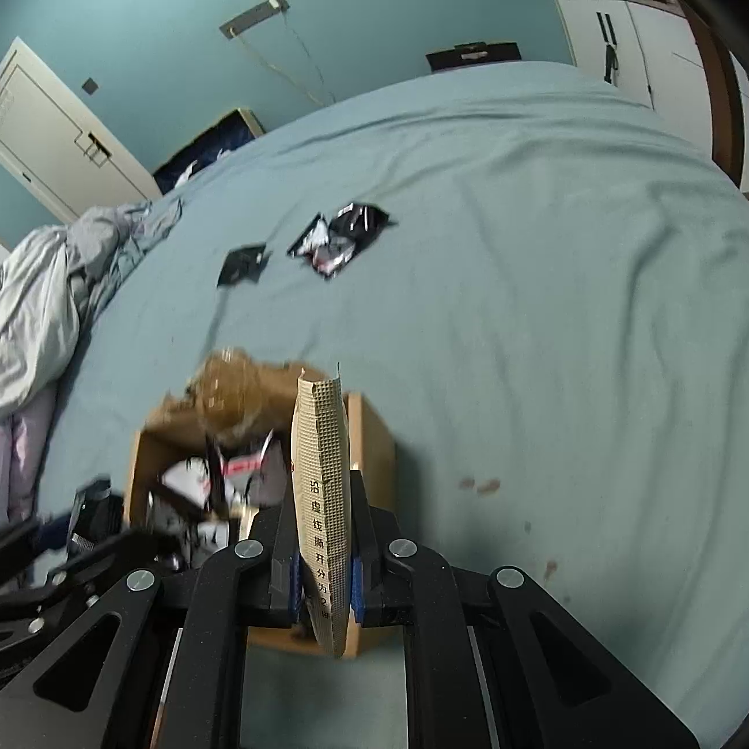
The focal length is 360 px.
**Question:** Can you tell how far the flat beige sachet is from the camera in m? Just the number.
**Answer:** 0.07

